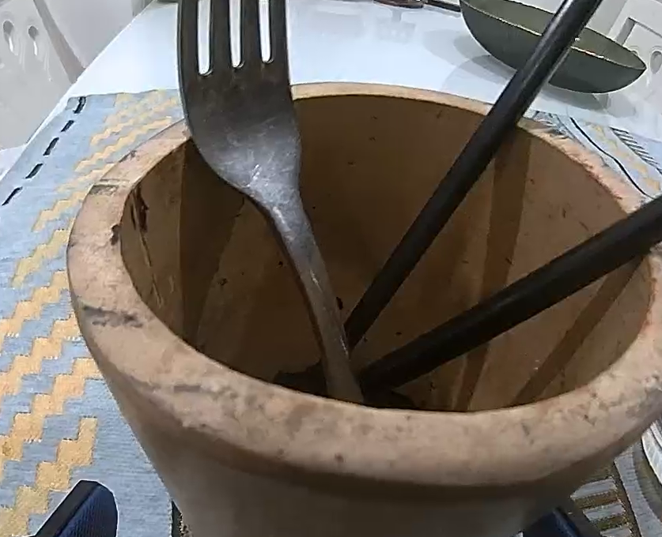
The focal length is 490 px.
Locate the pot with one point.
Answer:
(370, 360)

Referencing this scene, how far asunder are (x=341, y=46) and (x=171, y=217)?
21.39 inches

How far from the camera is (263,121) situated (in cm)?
8.9

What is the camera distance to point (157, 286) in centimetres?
8.3

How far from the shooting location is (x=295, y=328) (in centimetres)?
13.1

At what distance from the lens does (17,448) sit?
5.85 inches

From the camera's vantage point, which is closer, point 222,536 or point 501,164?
point 222,536

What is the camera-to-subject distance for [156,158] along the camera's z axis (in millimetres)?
79

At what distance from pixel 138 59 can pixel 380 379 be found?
0.529m

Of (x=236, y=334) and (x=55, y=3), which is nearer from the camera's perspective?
(x=236, y=334)

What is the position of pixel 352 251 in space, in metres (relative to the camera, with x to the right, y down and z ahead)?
(0.005, -0.004, 0.123)

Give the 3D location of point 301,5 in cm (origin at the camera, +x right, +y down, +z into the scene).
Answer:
(-4.5, -45.2, 73.9)

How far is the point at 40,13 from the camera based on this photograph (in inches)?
21.07

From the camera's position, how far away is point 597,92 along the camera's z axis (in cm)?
54.4

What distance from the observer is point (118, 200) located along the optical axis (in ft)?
0.226

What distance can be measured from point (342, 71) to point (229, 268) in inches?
16.84

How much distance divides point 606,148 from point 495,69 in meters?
0.202

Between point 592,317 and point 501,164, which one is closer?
point 592,317
